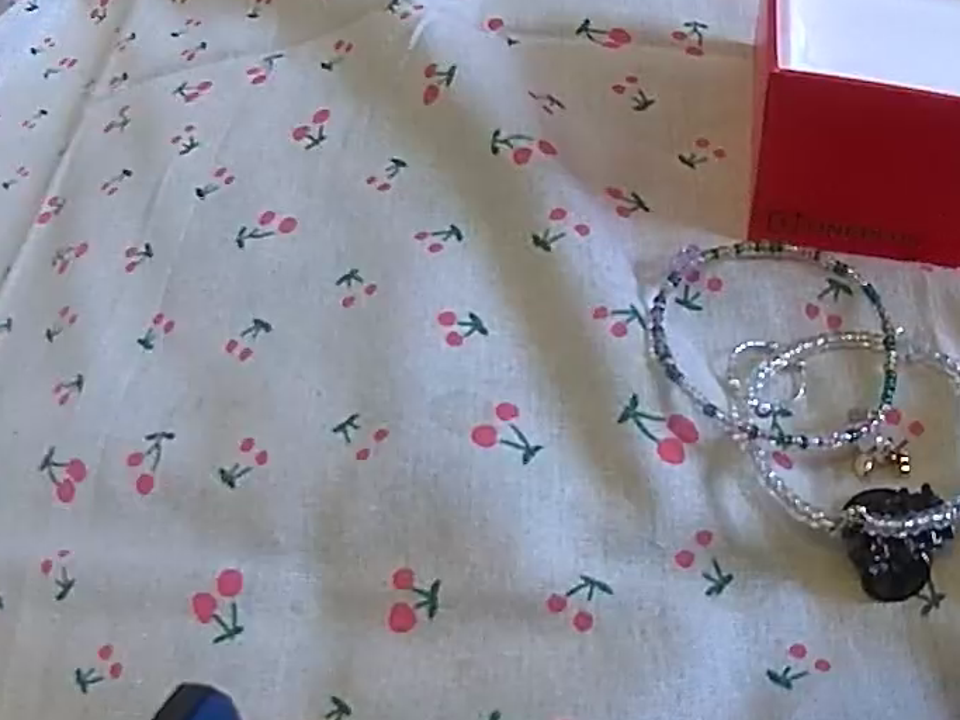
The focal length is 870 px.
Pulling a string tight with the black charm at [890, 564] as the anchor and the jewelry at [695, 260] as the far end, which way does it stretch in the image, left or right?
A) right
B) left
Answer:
B
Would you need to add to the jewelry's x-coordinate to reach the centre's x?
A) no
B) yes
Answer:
A
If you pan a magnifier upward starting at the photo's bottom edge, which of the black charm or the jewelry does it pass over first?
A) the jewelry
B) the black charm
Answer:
B
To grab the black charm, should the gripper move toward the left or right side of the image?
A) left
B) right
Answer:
B
